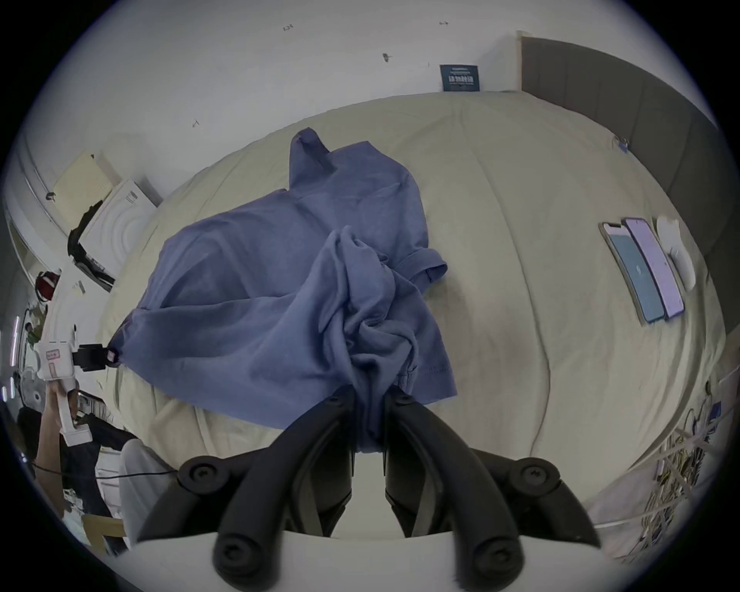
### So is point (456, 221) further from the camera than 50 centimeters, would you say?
no

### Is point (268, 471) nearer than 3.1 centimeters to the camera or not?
no

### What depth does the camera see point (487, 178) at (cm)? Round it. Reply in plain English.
The camera is separated from point (487, 178) by 24 centimeters.

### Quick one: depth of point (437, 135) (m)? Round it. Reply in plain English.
From the viewpoint of this photo, point (437, 135) is 0.32 meters away.

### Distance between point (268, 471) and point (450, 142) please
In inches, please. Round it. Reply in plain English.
The 3D distance between point (268, 471) and point (450, 142) comes to 17 inches.

